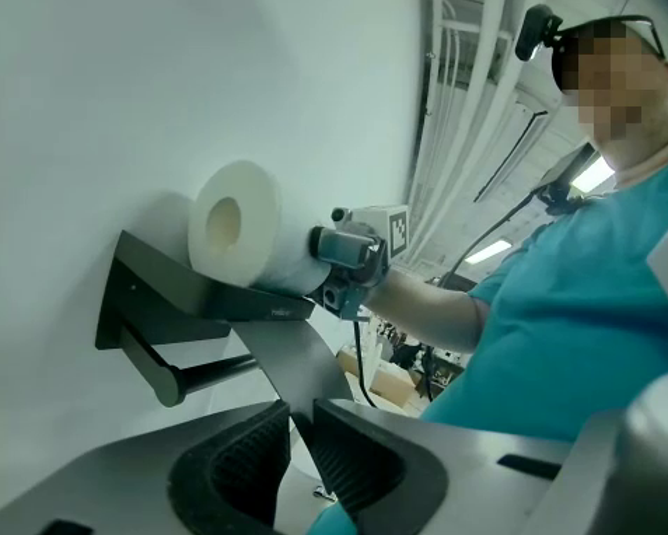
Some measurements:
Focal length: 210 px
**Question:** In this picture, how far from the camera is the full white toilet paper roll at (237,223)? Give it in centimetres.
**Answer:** roughly 14 centimetres

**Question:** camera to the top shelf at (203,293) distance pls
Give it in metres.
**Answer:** roughly 0.08 metres

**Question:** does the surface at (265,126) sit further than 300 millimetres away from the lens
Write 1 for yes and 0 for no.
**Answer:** 0

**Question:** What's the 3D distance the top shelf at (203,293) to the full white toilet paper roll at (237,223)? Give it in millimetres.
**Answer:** roughly 76 millimetres

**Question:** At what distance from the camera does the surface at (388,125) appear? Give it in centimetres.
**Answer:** roughly 72 centimetres

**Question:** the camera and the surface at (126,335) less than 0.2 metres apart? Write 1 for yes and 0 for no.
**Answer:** 1

